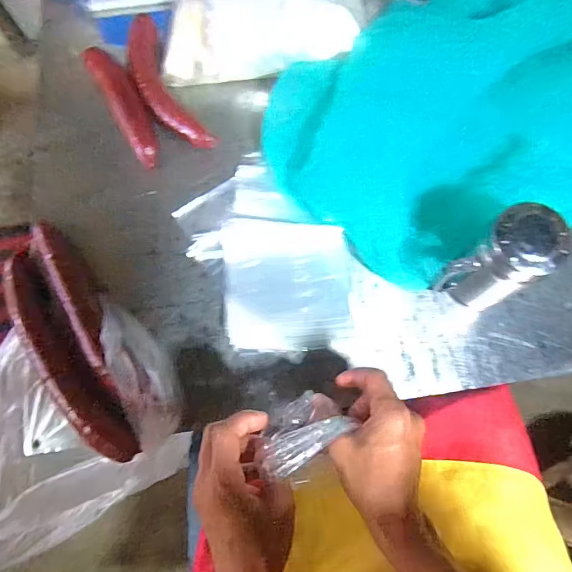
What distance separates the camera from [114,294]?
0.533 meters

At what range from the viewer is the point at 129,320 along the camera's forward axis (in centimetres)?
51.4

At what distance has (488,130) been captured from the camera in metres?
0.525

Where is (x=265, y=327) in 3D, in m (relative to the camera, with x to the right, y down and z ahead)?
(-0.025, 0.051, 0.515)

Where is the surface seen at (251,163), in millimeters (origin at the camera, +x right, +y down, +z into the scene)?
(-48, -170, 583)

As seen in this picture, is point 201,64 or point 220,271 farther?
point 201,64

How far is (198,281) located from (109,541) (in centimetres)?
100.9

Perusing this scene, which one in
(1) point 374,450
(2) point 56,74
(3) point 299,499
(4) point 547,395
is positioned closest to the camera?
(1) point 374,450

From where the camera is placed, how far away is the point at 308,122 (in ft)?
1.801

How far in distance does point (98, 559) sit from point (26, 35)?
1.554 metres

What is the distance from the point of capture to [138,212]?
22.43 inches

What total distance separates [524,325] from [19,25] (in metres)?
1.571

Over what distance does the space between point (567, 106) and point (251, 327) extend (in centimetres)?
48.2

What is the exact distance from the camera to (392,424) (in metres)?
0.353

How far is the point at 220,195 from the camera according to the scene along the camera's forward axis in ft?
1.874

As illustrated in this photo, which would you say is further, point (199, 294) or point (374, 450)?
point (199, 294)

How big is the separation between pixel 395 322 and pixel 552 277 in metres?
0.208

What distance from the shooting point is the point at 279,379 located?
505 millimetres

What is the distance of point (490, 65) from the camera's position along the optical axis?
0.551 metres

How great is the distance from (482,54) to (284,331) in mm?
449

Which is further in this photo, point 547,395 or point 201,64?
point 547,395

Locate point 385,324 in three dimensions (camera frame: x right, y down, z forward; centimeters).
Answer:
(12.3, 4.8, 51.7)

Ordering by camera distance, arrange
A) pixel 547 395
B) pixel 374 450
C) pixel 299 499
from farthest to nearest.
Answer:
pixel 547 395
pixel 299 499
pixel 374 450
